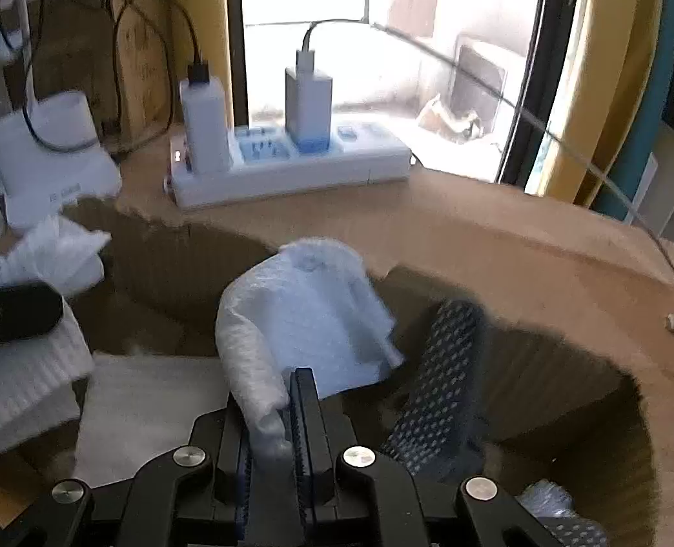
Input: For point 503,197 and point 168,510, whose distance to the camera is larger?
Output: Point 503,197.
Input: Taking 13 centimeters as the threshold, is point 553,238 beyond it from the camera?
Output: Yep.
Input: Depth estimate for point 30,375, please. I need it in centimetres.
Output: 9.3 centimeters.
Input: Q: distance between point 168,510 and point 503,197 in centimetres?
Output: 33.3 centimeters.
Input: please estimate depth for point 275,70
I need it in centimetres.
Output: 186.6 centimeters.
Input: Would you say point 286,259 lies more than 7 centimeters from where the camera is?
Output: Yep.
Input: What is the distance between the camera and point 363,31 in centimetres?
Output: 176.4 centimeters.
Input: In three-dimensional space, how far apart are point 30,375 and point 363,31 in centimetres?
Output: 211.2 centimeters.
